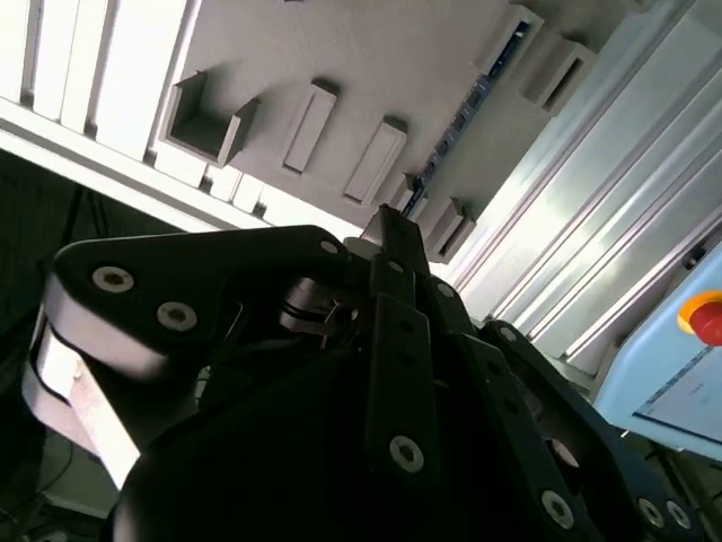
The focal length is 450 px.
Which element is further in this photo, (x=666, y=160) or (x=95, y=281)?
(x=666, y=160)

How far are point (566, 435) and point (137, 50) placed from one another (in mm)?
292

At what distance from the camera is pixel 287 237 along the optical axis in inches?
4.31

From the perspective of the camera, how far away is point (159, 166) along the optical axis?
0.30m

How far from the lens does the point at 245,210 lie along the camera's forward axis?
31.6cm

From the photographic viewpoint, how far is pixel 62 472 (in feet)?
5.55

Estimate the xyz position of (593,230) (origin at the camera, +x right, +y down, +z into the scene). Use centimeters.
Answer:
(16.4, -2.6, 31.1)

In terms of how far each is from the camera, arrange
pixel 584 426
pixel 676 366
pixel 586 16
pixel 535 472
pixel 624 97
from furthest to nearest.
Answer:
pixel 676 366, pixel 624 97, pixel 586 16, pixel 584 426, pixel 535 472

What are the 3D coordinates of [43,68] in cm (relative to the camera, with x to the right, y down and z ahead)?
(-19.2, -12.2, 26.9)

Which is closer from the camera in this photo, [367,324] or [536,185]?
[367,324]

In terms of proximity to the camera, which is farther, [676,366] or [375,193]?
[676,366]

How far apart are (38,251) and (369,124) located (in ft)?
4.57

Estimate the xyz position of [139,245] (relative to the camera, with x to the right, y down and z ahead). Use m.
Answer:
(-0.042, -0.004, 0.084)

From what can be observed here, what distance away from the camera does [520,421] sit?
8.1 cm

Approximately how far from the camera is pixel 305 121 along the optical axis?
26.5cm

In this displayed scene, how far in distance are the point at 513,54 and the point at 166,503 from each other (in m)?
0.24

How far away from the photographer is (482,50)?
0.25 metres

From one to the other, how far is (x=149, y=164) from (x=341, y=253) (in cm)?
24.3

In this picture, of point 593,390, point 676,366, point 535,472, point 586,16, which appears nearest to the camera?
point 535,472

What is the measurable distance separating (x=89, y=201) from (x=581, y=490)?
1.32 meters

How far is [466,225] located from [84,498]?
7.013 ft

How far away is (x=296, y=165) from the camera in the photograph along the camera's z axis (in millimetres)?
279

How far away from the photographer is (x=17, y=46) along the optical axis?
263 mm
